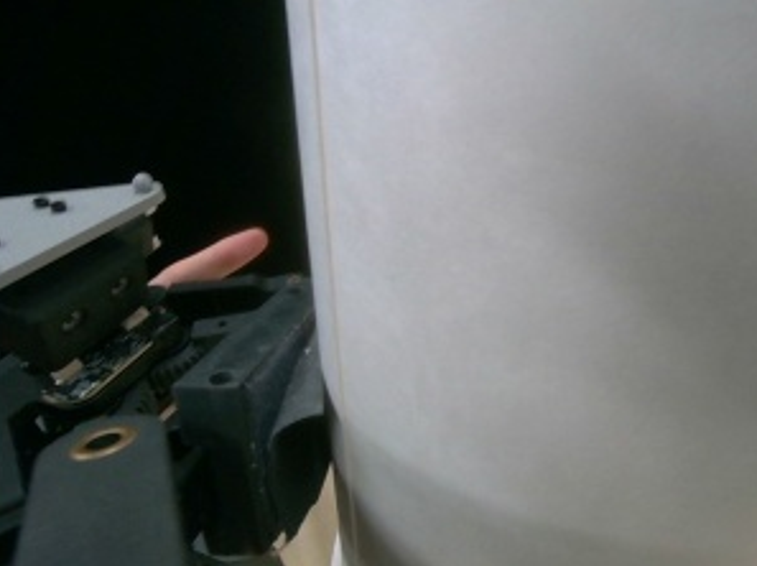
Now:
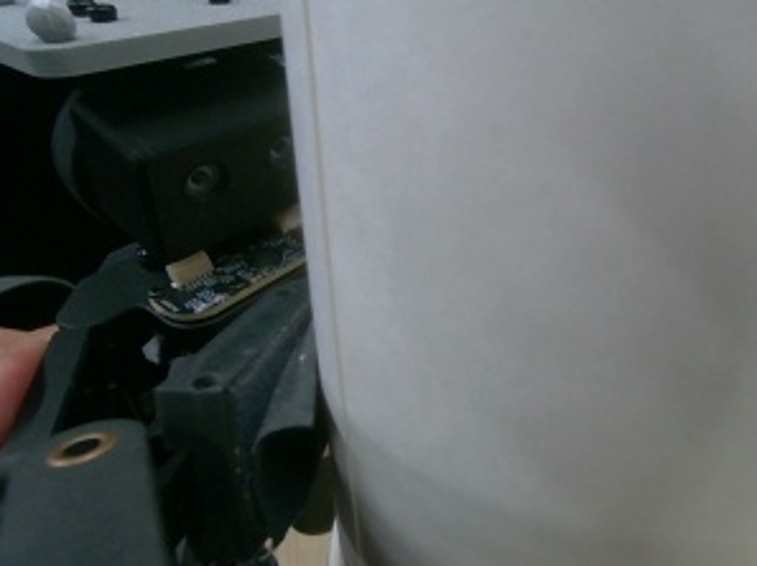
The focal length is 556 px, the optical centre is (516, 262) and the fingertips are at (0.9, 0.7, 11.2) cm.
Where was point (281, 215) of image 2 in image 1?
[126, 320]
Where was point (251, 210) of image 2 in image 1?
[104, 325]
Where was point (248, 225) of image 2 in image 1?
[103, 334]
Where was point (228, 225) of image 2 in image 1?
[90, 338]
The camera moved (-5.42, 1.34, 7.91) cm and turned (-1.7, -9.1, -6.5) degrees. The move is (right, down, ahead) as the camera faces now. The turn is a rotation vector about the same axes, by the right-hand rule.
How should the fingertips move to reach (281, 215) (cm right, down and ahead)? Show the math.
In image 1: (126, 320)
Lens distortion: too large to triangulate
Depth ≈ 14.0 cm
Right of the camera = (x - centre x) × depth / focal length = (281 - 516) × 14.0 / 556 = -5.9 cm
Down from the camera = (y - centre y) × depth / focal length = (215 - 262) × 14.0 / 556 = -1.2 cm
From the fingertips = (right, down, depth) - fingertips = (-5.9, -1.2, 14.0) - (0.9, 0.7, 11.2) = (-6.8, -1.9, 2.8) cm
Is that point where the fingertips would close? no
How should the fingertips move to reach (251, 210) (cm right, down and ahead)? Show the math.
In image 1: (104, 325)
Lens distortion: small
With the camera's turn undone = (104, 325) rotated by (1.7, 9.1, 6.5) degrees = (225, 265)
Parallax in y = 265 - 210 = 55 px
Pixels from centre = 265 - 262 = 3 px
Depth = (focal length × move down - pixels from centre × move ahead) / parallax = (556 × 1.34 - 3 × 7.91) / 55 = (745.04 - 23.73) / 55 = 721.31 / 55 = 13.1 cm
Right of the camera = (x - centre x) × depth / focal length = (251 - 516) × 13.1 / 556 = -6.2 cm
Down from the camera = (y - centre y) × depth / focal length = (210 - 262) × 13.1 / 556 = -1.2 cm
From the fingertips = (right, down, depth) - fingertips = (-6.2, -1.2, 13.1) - (0.9, 0.7, 11.2) = (-7.1, -1.9, 1.9) cm
Is that point where the fingertips would close? no
